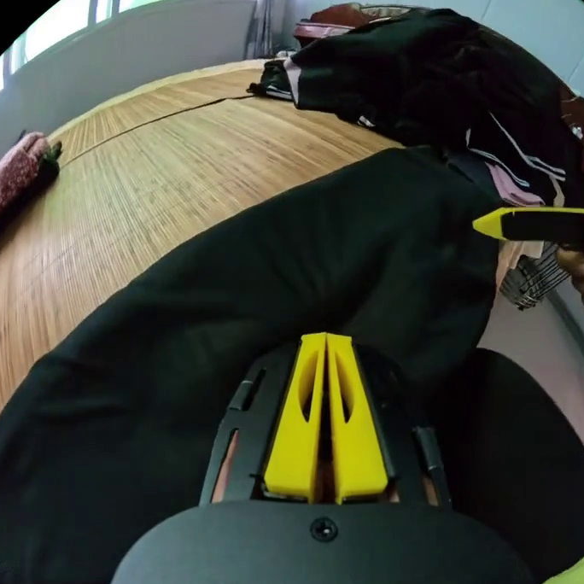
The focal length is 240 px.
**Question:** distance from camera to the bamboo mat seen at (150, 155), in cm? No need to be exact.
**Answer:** Around 40 centimetres.

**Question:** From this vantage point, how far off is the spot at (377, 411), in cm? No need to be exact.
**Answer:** Around 7 centimetres.

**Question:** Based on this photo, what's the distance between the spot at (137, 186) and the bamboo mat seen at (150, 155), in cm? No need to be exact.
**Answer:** Around 12 centimetres.

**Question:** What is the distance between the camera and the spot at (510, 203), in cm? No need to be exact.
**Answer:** Around 41 centimetres.

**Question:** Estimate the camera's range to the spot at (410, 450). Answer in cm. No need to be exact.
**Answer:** Around 6 centimetres.

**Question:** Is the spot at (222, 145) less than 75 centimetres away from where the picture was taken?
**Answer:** Yes.

